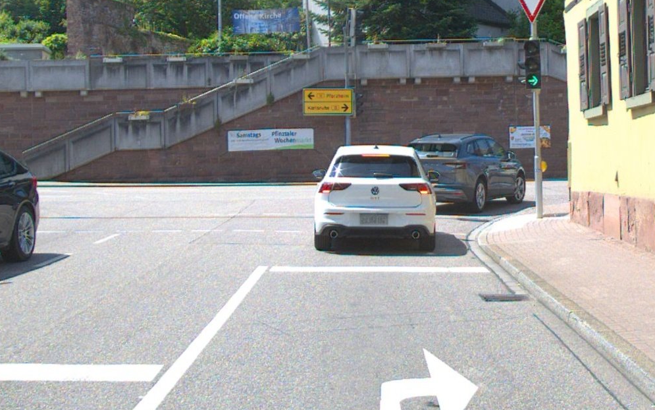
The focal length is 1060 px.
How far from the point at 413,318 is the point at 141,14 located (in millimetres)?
56593

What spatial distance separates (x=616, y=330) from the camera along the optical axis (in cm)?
806

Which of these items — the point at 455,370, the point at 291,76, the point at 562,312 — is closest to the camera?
the point at 455,370

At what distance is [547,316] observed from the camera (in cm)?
944

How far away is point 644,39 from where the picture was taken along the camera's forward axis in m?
13.5

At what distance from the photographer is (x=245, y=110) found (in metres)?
43.8

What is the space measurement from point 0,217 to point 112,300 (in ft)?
12.3

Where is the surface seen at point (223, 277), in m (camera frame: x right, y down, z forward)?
(-1.14, 0.76, 11.99)

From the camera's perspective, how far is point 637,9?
13.5 m

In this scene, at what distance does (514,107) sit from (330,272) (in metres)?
32.2

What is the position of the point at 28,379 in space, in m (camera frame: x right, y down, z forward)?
(-1.88, 1.04, 6.98)

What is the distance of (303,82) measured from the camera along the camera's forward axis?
4358 centimetres

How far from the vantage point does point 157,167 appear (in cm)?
4421

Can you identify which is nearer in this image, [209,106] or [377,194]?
[377,194]

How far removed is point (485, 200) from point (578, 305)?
13406mm

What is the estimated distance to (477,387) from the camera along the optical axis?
22.1ft

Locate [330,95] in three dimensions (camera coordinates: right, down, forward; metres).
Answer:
(0.13, -4.20, 43.02)

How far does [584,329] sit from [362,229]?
631 centimetres

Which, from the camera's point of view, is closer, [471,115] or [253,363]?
[253,363]

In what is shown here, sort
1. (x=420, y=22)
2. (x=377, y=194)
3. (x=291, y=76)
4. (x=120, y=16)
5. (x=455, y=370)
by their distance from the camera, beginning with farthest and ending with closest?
1. (x=120, y=16)
2. (x=420, y=22)
3. (x=291, y=76)
4. (x=377, y=194)
5. (x=455, y=370)

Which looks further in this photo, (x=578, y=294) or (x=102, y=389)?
(x=578, y=294)

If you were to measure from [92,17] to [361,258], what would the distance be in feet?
138

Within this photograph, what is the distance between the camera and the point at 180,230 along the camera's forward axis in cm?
1859
